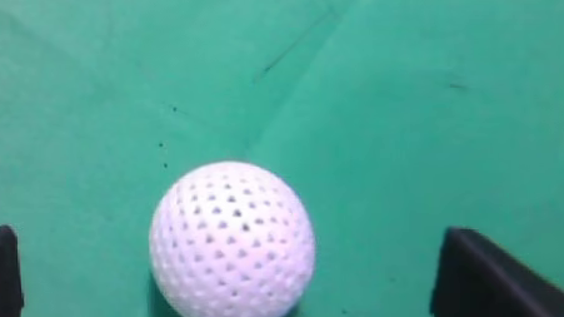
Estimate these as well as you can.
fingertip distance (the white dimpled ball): 1.3 cm
